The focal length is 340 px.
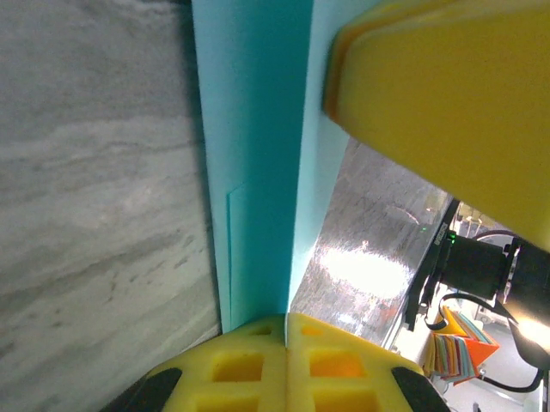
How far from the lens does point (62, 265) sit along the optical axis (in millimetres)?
44

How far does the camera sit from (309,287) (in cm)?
11.7

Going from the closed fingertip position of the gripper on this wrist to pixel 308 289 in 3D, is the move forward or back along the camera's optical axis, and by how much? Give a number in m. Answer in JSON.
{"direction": "forward", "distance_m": 0.023}

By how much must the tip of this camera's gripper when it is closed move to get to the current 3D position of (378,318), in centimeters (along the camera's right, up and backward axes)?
(6.7, -4.2, -13.8)

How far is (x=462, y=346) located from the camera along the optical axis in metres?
0.697

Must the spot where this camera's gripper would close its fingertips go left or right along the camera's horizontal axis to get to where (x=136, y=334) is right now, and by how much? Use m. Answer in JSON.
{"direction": "left", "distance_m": 0.026}

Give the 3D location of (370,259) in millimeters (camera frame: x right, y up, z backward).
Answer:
(47, -27, -174)

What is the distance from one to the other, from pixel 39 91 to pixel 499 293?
0.415 meters

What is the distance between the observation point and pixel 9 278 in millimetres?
40

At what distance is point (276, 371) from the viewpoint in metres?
0.063

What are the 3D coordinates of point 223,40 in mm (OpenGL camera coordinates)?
(-8, 25, -50)

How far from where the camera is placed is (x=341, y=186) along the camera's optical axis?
0.117m

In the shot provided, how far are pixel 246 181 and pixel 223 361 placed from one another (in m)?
0.039

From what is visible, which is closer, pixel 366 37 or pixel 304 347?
pixel 366 37

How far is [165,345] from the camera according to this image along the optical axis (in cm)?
6.4

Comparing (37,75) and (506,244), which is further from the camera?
(506,244)

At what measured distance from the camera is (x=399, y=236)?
0.220 metres

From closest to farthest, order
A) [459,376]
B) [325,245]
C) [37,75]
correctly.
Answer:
1. [37,75]
2. [325,245]
3. [459,376]

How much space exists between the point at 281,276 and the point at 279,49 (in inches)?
1.85

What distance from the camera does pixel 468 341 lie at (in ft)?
2.279

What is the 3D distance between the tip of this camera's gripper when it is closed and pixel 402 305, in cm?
25.2

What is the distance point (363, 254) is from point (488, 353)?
72.4 centimetres

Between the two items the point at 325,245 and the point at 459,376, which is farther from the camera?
the point at 459,376

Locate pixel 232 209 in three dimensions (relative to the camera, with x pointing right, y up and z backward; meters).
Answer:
(-0.009, -0.001, -0.065)

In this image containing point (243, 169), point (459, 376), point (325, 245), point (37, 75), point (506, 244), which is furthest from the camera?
point (459, 376)

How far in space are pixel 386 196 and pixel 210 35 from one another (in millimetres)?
136

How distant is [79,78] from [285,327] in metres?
0.063
